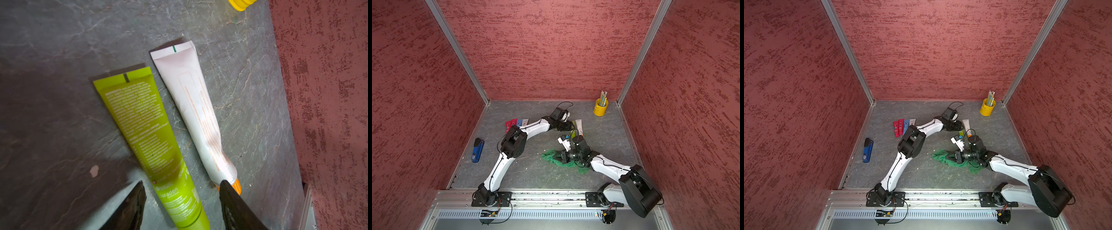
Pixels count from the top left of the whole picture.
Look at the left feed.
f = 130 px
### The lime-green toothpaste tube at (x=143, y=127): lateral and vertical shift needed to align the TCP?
Left: 1.2 inches, then up: 1.4 inches

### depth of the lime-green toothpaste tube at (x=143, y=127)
3.8 inches

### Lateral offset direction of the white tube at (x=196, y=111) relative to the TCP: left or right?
Right

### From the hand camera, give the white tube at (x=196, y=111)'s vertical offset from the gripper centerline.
Up: 1.3 inches

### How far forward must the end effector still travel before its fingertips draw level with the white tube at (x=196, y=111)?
2.1 inches

